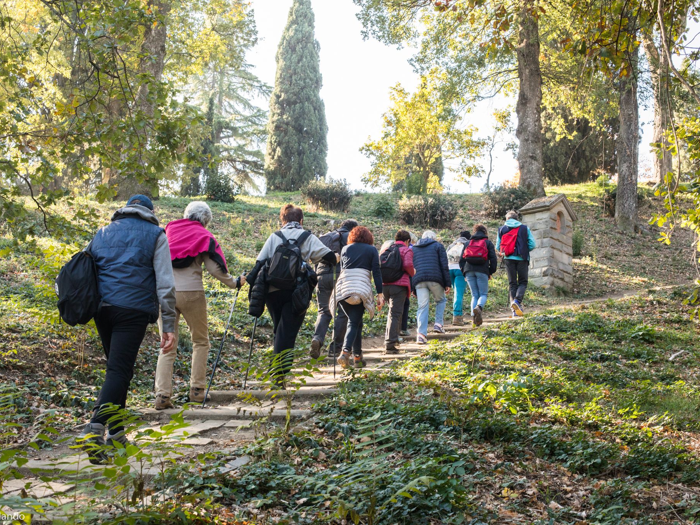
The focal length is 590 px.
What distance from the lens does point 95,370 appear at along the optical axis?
6882 mm

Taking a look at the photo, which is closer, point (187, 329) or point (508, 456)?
point (508, 456)

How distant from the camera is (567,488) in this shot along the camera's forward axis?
3.99m

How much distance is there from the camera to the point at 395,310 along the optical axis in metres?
8.90

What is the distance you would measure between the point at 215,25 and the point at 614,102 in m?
15.5

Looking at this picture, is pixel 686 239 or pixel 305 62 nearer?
pixel 686 239

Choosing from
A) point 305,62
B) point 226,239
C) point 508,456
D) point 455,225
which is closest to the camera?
point 508,456

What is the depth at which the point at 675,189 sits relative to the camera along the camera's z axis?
5.32 metres

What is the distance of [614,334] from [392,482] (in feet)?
20.6

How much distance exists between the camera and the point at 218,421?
5504 mm

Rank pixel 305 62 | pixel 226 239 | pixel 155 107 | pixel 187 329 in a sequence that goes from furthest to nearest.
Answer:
pixel 305 62
pixel 226 239
pixel 187 329
pixel 155 107

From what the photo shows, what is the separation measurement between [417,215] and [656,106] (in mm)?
13084

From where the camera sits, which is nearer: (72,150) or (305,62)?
(72,150)

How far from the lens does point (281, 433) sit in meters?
4.43

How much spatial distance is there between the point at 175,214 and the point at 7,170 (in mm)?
11250

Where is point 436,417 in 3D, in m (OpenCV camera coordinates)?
(0.73, 1.32, 5.03)

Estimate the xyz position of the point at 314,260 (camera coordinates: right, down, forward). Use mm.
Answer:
(-410, -21, 6702)

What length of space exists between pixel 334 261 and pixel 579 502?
415 centimetres

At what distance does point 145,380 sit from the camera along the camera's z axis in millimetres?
7173

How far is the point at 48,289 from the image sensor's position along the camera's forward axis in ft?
22.1

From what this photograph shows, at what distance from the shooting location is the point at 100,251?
14.7ft

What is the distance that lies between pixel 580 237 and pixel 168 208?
12657 millimetres

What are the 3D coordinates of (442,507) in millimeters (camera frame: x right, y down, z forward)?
(516, 1378, 3326)
